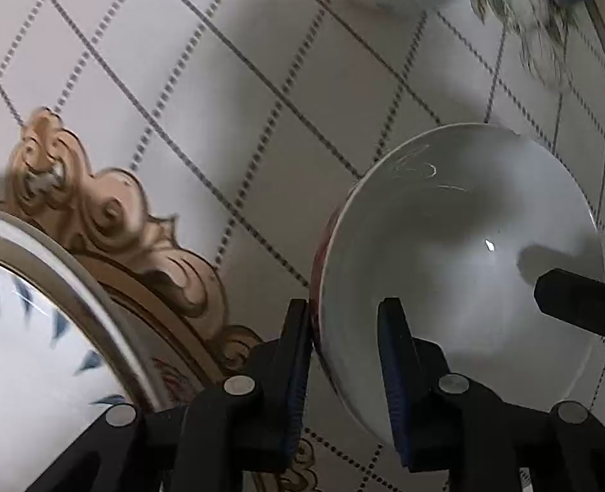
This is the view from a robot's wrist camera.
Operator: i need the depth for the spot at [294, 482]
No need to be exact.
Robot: 19 cm
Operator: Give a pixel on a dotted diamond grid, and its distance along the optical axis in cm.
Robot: [211, 79], 19 cm
